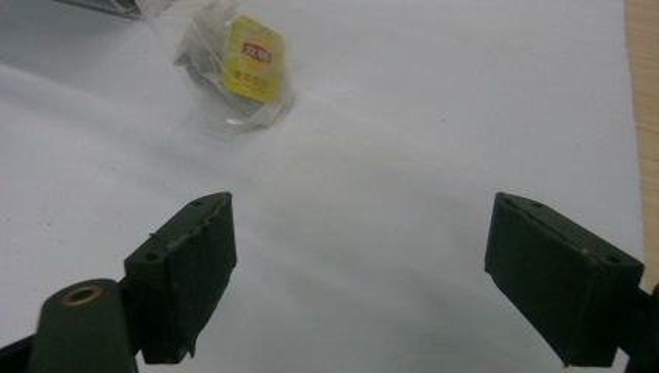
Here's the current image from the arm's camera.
[request] Out of point x=540, y=317 and point x=181, y=137, which one is the farther away?
[reply] point x=181, y=137
[request] I want the one farther from the camera, point x=356, y=205 or point x=334, y=90.
[reply] point x=334, y=90
[request] I want to know how far point x=592, y=174 is from the camera. I need it in millimeters.
[reply] 152
[request] Camera-to-point x=237, y=143 range? I need it in millimeters.
[reply] 161
[request] how far away is point x=319, y=176 from the camera in this shot
I need it in millimeters.
[reply] 151
